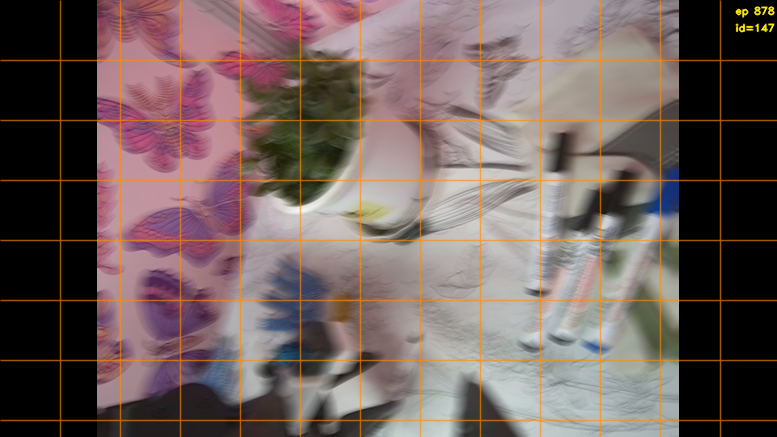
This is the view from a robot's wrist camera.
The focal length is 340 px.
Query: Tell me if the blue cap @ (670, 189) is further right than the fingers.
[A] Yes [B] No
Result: A
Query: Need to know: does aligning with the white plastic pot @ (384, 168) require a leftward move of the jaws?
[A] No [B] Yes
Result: A
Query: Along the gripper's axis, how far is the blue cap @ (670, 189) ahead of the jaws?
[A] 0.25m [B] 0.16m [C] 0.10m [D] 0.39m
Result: B
